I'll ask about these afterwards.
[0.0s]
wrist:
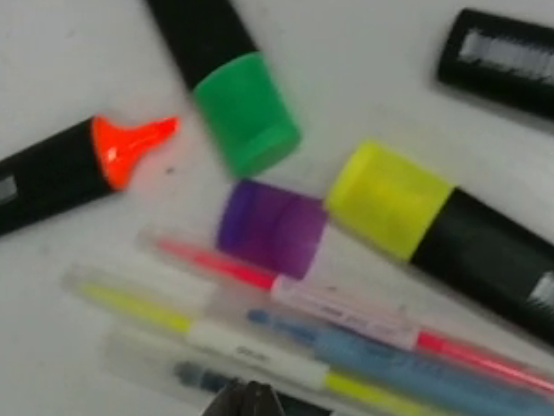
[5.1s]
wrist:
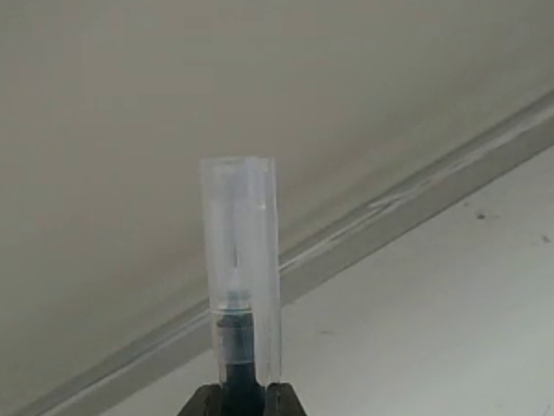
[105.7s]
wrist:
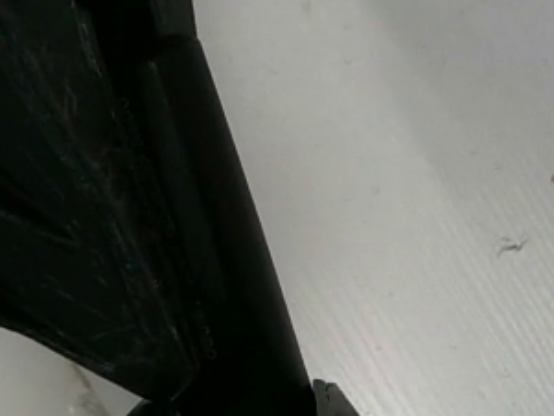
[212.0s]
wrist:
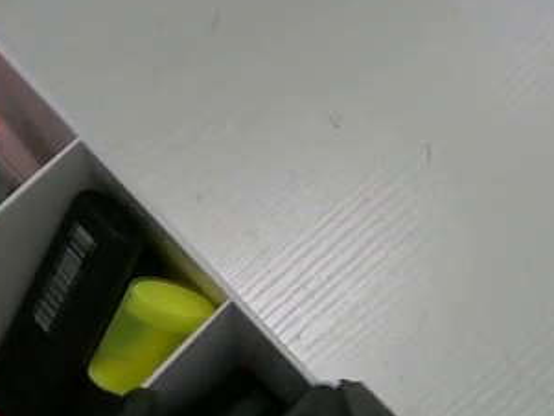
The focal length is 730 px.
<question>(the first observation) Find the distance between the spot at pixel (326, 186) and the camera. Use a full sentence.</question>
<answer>The camera sees the spot at pixel (326, 186) at a depth of 0.242 metres.</answer>
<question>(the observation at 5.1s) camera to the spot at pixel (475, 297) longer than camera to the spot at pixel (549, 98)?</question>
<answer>No</answer>
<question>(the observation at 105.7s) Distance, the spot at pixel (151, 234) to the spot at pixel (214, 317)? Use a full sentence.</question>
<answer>The actual distance between the spot at pixel (151, 234) and the spot at pixel (214, 317) is close to 0.020 metres.</answer>
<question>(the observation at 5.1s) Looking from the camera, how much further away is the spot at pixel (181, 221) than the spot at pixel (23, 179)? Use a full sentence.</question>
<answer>With the spot at pixel (23, 179) set to zero depth, the spot at pixel (181, 221) sits at 0.068 metres.</answer>
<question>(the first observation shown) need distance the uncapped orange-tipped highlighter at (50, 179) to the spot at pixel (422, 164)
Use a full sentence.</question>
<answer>A string stretched from the uncapped orange-tipped highlighter at (50, 179) to the spot at pixel (422, 164) would measure 0.125 metres.</answer>
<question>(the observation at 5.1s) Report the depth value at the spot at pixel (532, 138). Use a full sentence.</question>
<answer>The range from the camera to the spot at pixel (532, 138) is 0.526 metres.</answer>
